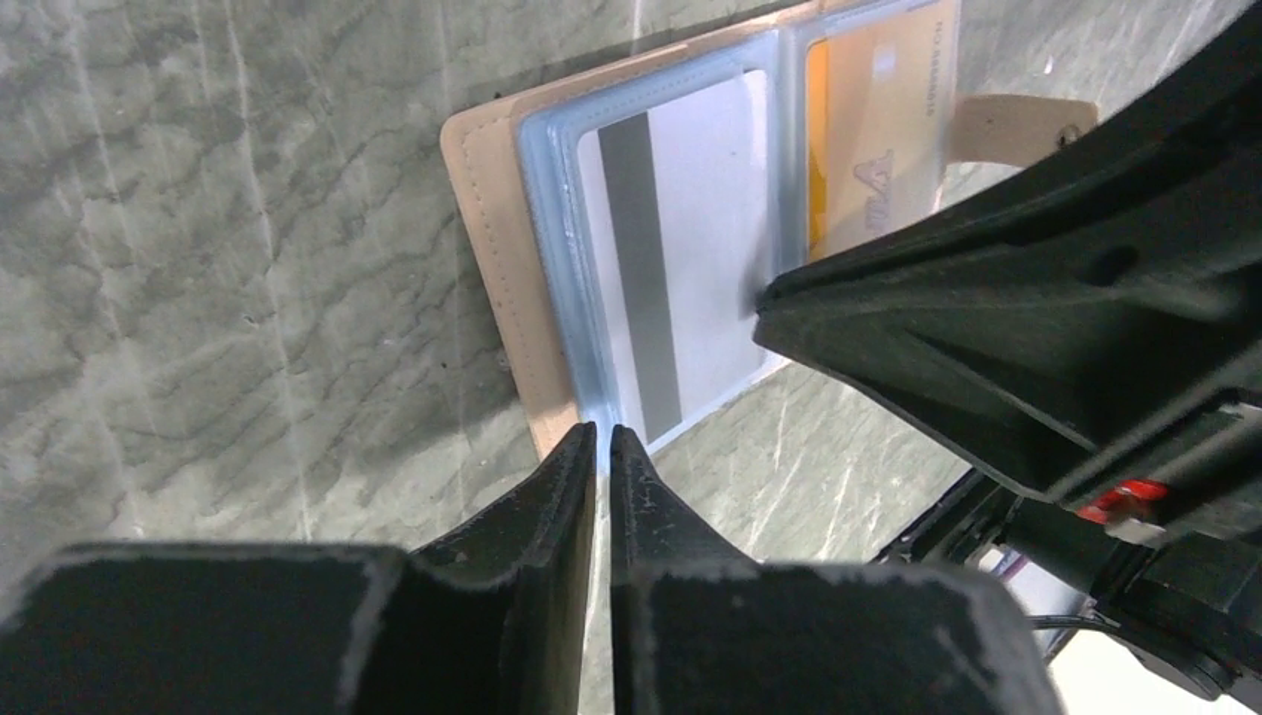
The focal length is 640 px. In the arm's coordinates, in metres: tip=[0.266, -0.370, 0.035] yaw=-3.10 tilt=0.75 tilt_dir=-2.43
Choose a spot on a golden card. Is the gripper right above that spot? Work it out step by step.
Golden card: at (878, 134)
Spot straight below the gripper: (564, 405)
Gap right in the picture ≈ 0.099 m
Gap up in the picture ≈ 0.060 m
Picture right, in the arm's axes = (cos(yaw), sin(yaw)) = (cos(-3.10), sin(-3.10)) = (-0.999, -0.042)
Picture up, in the arm's axes = (-sin(yaw), cos(yaw)) = (0.042, -0.999)
Move = gap right × picture right + gap up × picture up = 0.099 × (-0.999, -0.042) + 0.060 × (0.042, -0.999) = (-0.096, -0.064) m
New position = tip + move = (0.266, -0.370) + (-0.096, -0.064) = (0.170, -0.434) m
Length of the move = √((-0.096)² + (-0.064)²) = 0.115 m
Lined up (within 0.02 m)? 0.115 ≥ 0.02, so no
